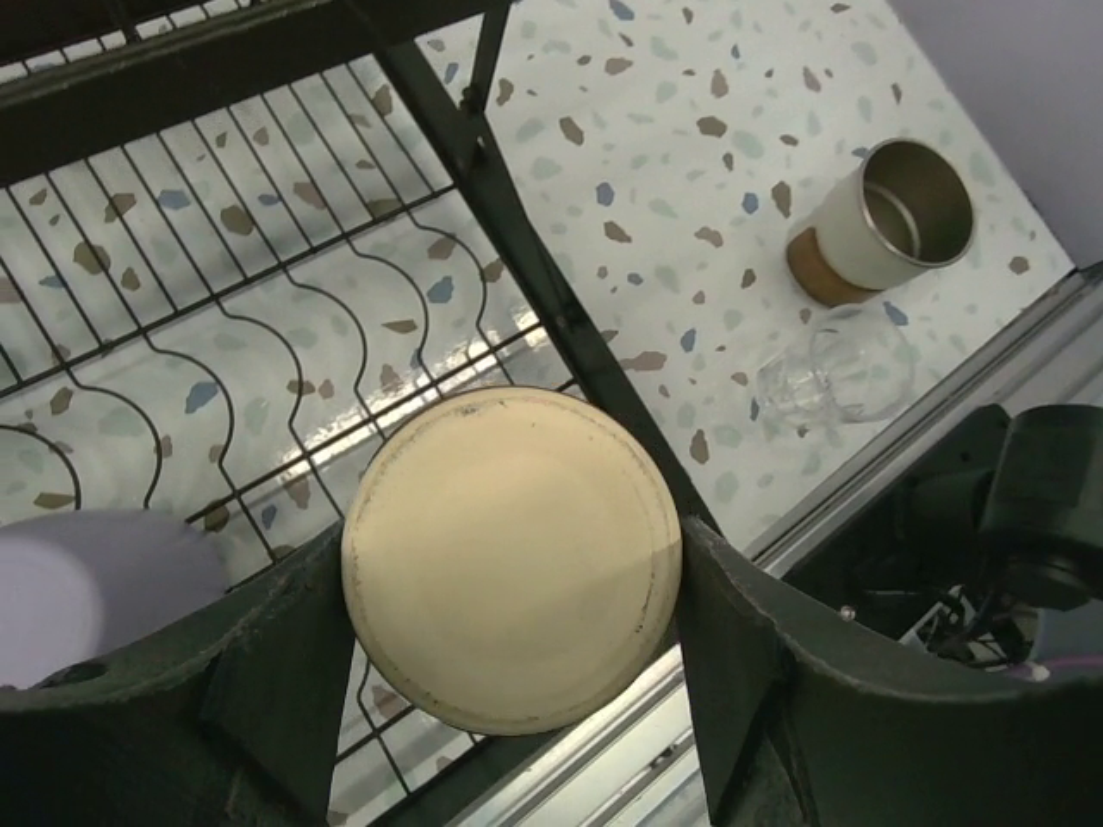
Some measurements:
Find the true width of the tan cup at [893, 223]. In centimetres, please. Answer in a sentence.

Measured across, the tan cup at [893, 223] comes to 7.0 cm.

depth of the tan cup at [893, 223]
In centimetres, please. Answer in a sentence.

Measured from the camera, the tan cup at [893, 223] is 41.6 cm away.

